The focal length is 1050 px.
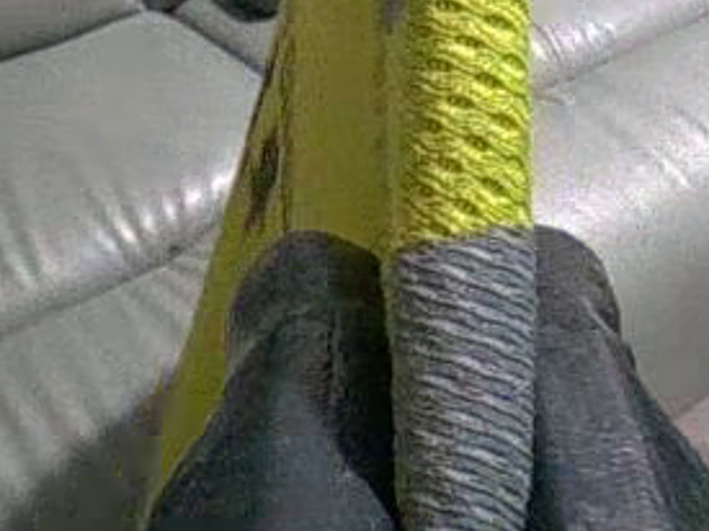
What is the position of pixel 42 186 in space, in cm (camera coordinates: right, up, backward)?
(-21.6, 5.5, -71.8)

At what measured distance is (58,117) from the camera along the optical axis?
786mm

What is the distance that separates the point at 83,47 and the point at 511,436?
0.874 meters

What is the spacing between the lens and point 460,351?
0.199 feet

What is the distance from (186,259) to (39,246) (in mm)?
97

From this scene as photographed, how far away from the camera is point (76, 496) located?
0.543 metres

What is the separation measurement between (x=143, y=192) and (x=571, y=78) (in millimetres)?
369

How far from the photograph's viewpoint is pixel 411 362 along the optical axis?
0.062 meters

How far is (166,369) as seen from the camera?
0.600 metres

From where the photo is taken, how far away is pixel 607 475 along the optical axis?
6.2cm

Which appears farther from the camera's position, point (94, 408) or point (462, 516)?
point (94, 408)

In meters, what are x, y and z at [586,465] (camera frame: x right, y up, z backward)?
(0.014, -0.012, -0.063)

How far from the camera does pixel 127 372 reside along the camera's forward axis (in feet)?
1.960

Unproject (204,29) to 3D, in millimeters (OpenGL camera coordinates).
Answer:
(-131, 208, -911)

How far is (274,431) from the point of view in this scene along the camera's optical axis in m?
0.066

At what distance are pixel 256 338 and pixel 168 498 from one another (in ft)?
0.046

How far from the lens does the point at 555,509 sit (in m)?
0.061

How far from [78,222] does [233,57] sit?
24.4 cm
